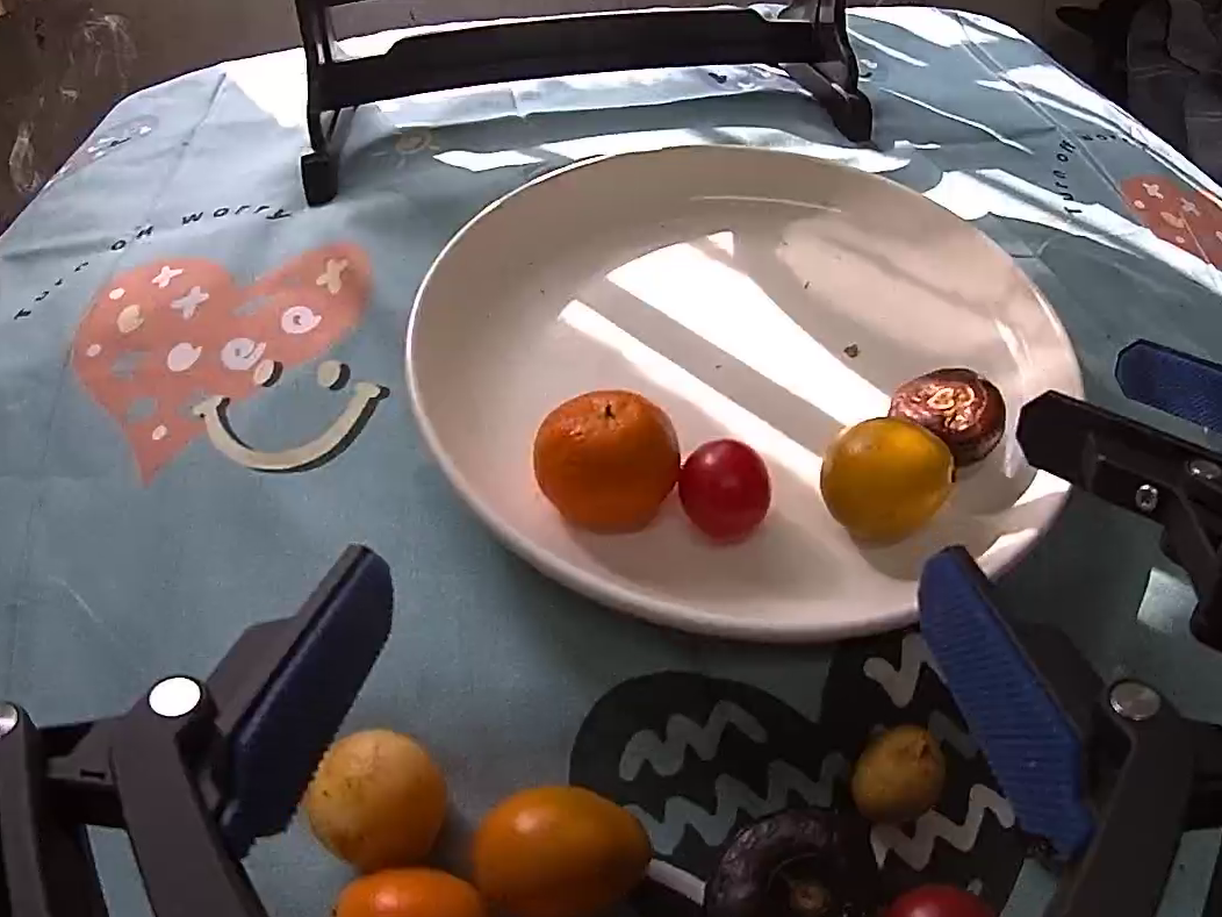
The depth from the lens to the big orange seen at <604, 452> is 0.204 m.
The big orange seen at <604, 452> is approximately 0.044 m in width.
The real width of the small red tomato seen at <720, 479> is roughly 0.030 m.
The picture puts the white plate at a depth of 0.312 m.
